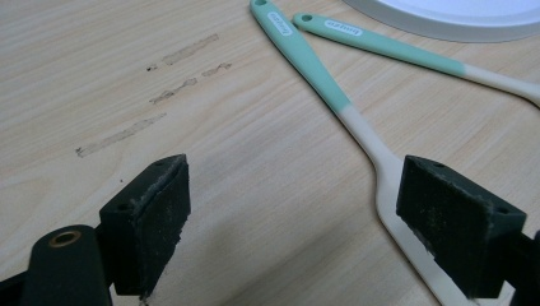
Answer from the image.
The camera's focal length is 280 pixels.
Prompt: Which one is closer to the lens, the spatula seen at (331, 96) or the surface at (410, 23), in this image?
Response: The spatula seen at (331, 96).

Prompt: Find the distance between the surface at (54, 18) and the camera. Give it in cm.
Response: 18.7 cm.

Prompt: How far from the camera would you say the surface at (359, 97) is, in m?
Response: 0.159 m.

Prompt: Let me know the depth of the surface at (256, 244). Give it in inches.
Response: 4.8 in.

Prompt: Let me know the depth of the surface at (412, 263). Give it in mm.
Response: 118 mm.

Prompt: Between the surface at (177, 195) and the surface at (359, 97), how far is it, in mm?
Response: 117 mm.

